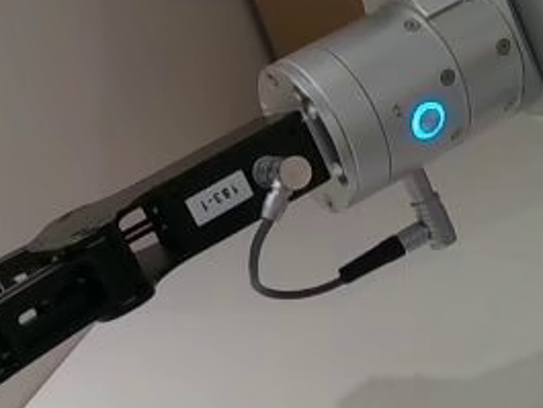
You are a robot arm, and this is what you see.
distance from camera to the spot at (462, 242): 60.5cm.
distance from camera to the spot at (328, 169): 27.0cm.
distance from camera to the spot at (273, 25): 90.6cm.
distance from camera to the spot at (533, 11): 28.5cm.
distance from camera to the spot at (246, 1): 96.5cm.
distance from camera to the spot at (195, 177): 25.4cm.
